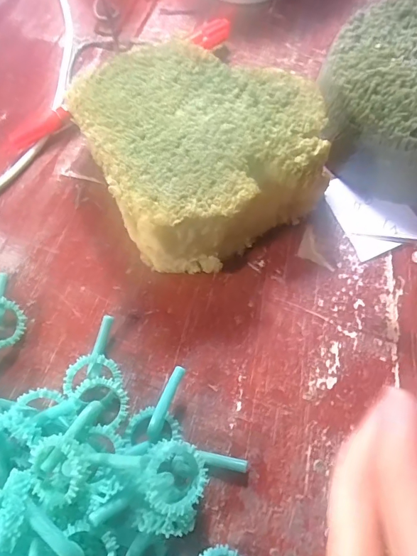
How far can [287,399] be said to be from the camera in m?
0.160

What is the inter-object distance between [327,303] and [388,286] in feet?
0.097

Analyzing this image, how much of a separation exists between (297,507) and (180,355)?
0.071 meters

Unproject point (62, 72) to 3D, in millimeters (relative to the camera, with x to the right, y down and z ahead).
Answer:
(-88, -124, 246)

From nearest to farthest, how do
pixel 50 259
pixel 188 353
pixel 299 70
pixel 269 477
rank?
1. pixel 269 477
2. pixel 188 353
3. pixel 50 259
4. pixel 299 70

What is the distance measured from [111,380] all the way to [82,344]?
0.085ft

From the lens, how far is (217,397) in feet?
0.530

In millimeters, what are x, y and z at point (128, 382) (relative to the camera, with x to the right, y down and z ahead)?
(-32, 43, 165)

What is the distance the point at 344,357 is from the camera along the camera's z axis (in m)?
0.167

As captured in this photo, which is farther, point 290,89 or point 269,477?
point 290,89

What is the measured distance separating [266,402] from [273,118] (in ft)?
0.388

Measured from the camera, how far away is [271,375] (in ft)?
0.541

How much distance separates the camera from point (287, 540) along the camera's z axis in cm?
14.0

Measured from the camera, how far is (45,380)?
167 mm

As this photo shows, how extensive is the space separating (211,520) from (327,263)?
11.6 centimetres

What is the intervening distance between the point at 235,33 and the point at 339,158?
124 millimetres

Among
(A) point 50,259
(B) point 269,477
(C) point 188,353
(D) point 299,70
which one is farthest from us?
(D) point 299,70

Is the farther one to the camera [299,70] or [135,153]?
[299,70]

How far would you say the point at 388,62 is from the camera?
7.11 inches

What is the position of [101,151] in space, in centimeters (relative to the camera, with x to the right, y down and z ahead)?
(-4.3, -5.1, 16.5)

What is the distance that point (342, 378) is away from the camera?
163mm

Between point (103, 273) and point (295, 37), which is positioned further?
point (295, 37)

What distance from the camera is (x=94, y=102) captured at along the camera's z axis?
0.581 feet
